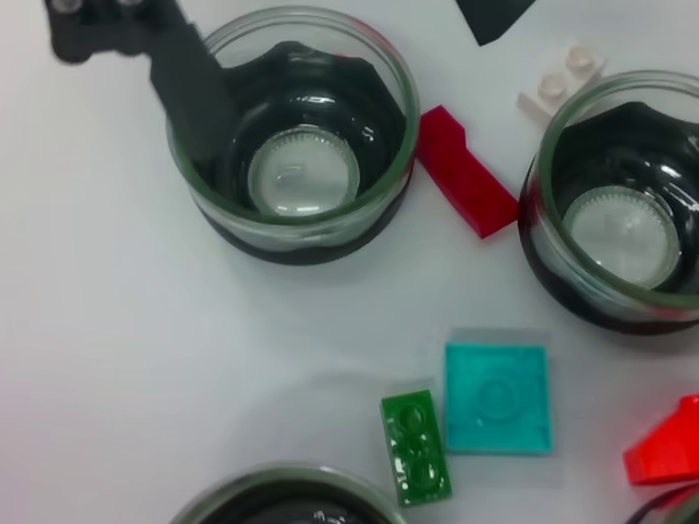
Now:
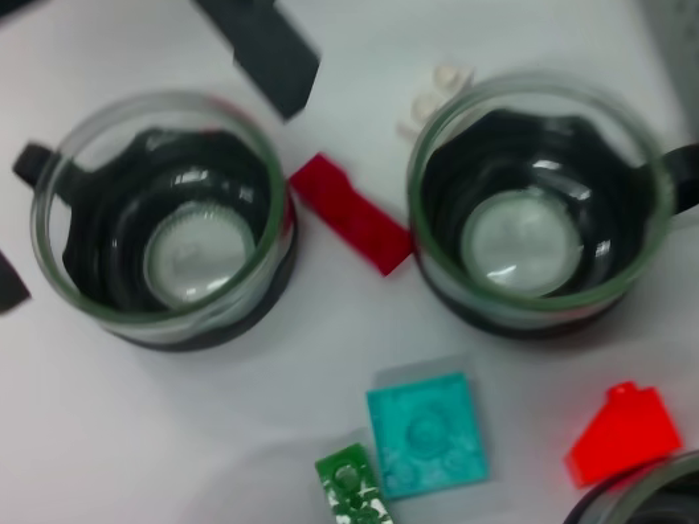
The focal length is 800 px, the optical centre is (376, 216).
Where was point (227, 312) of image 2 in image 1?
[333, 234]
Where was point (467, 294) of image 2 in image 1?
[576, 270]
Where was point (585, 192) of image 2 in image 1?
[698, 203]
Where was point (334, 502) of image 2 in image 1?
[393, 441]
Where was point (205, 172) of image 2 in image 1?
[334, 99]
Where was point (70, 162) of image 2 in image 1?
[213, 53]
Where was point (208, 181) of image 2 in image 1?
[334, 108]
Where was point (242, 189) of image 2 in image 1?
[366, 125]
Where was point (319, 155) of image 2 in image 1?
[441, 108]
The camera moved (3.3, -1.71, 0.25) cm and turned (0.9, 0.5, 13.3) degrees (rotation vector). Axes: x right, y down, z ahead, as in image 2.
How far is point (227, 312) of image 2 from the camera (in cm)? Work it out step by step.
Match in image 1: (333, 234)
Lens distortion: small
Corrected for the turn = (333, 234) rotated by (-0.9, -0.5, -13.3) degrees = (333, 257)
Disparity in x = 333 − 227 = 106 px
Pixels from centre = 333 − 376 = -43 px
Depth = (focal length × move right − pixels from centre × move ahead) ÷ disparity = (800 × 3.3 − (-43) × 0.25) ÷ 106 = (2640 − (-10.75)) ÷ 106 = 2650.75 ÷ 106 = 25.0 cm
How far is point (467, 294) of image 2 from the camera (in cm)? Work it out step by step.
Match in image 1: (576, 270)
Lens distortion: small
Corrected for the turn = (576, 270) rotated by (-0.9, -0.5, -13.3) degrees = (577, 236)
Disparity in x = 577 − 467 = 110 px
Pixels from centre = 577 − 376 = 201 px
Depth = (focal length × move right − pixels from centre × move ahead) ÷ disparity = (800 × 3.3 − 201 × 0.25) ÷ 110 = (2640 − 50.25) ÷ 110 = 2589.75 ÷ 110 = 23.5 cm
